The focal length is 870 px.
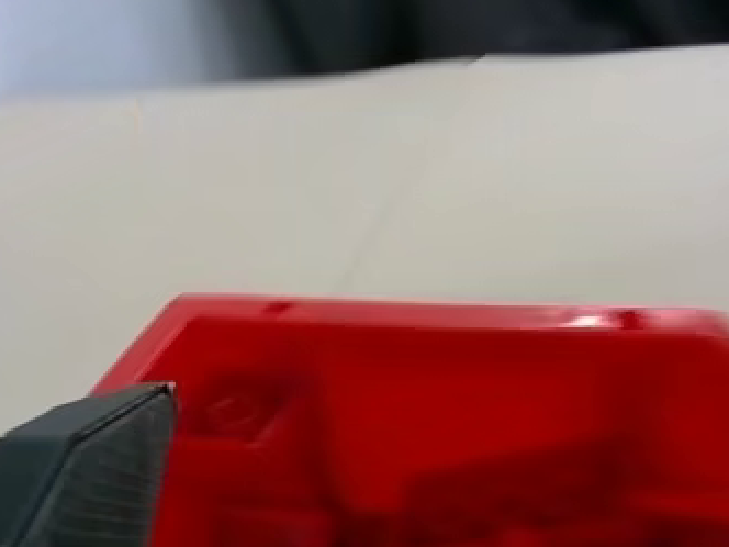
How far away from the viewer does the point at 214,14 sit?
2.855ft

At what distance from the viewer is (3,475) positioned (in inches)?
2.84

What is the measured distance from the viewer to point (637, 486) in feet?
0.647

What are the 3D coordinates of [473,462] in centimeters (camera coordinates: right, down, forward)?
(2.7, 4.8, 21.3)

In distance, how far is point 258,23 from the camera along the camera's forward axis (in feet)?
2.954

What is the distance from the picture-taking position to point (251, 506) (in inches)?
8.20

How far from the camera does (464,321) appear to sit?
0.675 feet

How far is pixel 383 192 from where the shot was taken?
1.499 ft

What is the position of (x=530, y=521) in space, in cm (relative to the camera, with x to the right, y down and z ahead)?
(4.1, 6.1, 20.8)

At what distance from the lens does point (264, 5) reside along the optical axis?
2.969 ft

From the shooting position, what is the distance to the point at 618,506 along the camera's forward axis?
0.199 m

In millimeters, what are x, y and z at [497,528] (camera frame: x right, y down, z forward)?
(33, 64, 211)
